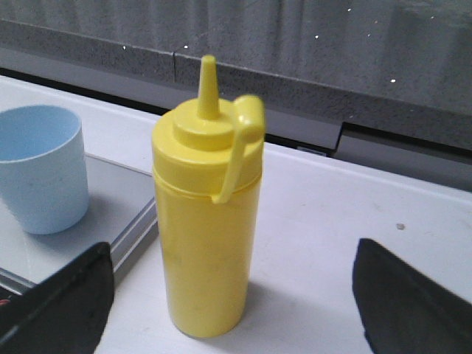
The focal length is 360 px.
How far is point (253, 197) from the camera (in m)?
0.20
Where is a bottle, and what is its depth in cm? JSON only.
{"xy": [207, 140], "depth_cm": 17.5}
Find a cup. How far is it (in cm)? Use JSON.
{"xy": [43, 172], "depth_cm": 25.1}
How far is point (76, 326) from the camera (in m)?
0.09
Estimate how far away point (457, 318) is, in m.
0.07
